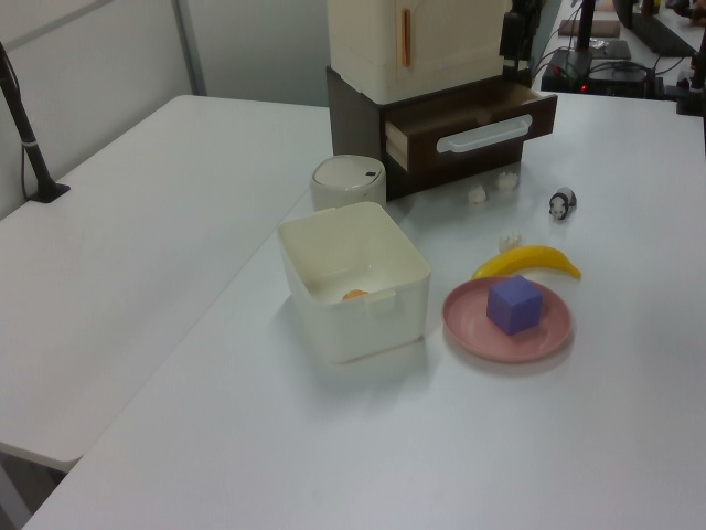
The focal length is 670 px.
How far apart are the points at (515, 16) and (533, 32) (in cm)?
11.8
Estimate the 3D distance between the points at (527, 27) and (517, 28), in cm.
4.2
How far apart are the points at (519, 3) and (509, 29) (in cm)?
4.1
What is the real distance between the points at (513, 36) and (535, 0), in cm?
6.0
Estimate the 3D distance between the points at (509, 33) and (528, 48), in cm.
12.9
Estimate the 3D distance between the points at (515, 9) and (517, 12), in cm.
0.6
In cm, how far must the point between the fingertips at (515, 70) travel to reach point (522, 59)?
4.4
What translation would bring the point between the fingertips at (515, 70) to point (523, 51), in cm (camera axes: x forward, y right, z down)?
2.3, 1.8, -3.6
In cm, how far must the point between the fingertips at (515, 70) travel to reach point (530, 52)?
4.7
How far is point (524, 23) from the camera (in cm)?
97.3
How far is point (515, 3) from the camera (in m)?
0.96
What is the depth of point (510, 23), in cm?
94.7
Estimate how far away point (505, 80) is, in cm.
101.6
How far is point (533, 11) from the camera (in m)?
1.00
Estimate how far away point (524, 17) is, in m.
0.96
